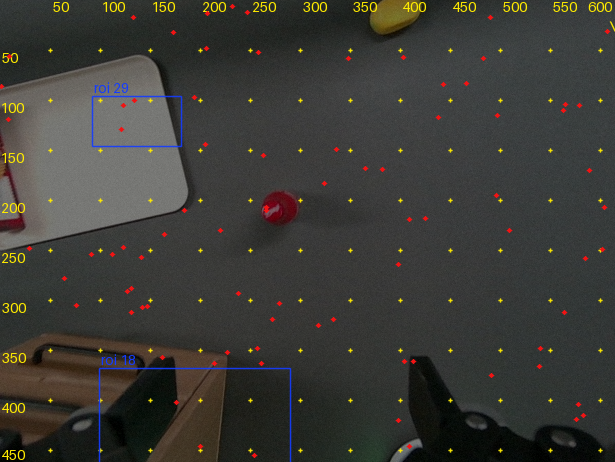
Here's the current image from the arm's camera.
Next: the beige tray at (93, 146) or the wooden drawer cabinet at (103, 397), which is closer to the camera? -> the wooden drawer cabinet
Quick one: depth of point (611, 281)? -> 68.3 cm
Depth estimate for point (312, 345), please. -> 71.0 cm
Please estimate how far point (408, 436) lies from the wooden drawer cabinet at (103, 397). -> 52.2 cm
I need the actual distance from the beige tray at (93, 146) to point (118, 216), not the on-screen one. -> 12.7 cm
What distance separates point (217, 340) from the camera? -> 71.5 cm
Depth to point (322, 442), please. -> 73.0 cm
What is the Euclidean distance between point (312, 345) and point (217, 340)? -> 17.0 cm
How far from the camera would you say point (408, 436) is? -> 72.4 cm
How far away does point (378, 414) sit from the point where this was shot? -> 72.1 cm
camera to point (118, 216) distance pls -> 69.5 cm
